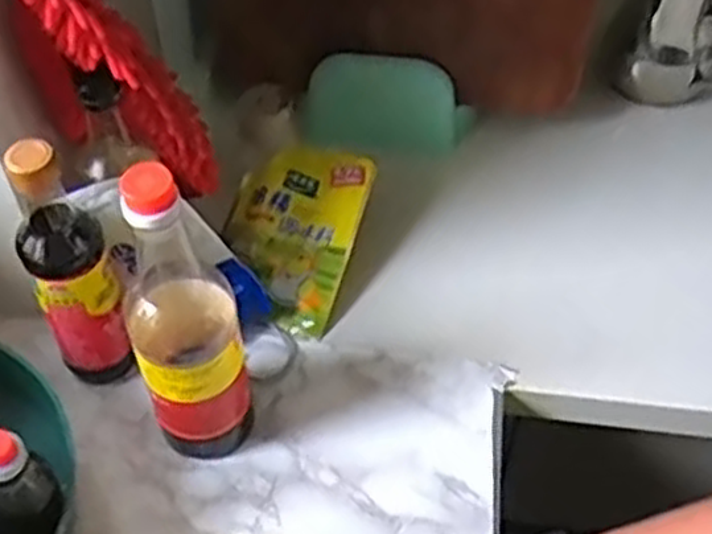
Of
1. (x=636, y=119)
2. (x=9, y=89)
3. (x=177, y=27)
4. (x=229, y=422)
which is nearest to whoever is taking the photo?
(x=9, y=89)

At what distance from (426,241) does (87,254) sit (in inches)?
14.90

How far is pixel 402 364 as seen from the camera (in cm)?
79.4

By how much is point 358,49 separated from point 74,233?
370 millimetres

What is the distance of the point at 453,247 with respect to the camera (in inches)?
37.49

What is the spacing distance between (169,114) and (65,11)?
0.119m

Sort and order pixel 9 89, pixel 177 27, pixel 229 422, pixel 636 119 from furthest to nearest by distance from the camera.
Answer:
1. pixel 636 119
2. pixel 177 27
3. pixel 229 422
4. pixel 9 89

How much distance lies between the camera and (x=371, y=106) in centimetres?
94.0

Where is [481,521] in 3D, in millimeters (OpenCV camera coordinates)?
(94, 190, 709)

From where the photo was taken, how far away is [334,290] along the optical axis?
827mm

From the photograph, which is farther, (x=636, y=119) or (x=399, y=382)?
(x=636, y=119)

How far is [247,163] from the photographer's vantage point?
895 millimetres

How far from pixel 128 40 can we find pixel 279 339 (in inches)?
11.51

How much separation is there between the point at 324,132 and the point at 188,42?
163 mm

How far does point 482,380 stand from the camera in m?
0.781

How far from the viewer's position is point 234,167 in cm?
91.8

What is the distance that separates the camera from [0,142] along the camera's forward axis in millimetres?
650

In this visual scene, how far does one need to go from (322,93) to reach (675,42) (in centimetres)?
35.3

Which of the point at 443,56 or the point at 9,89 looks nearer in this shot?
the point at 9,89

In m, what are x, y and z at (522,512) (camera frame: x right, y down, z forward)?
(0.180, 0.266, 1.031)

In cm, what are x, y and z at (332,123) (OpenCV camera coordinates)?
(-2.4, -14.6, 96.2)

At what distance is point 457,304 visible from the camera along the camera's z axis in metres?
0.943

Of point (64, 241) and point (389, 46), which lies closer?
point (64, 241)
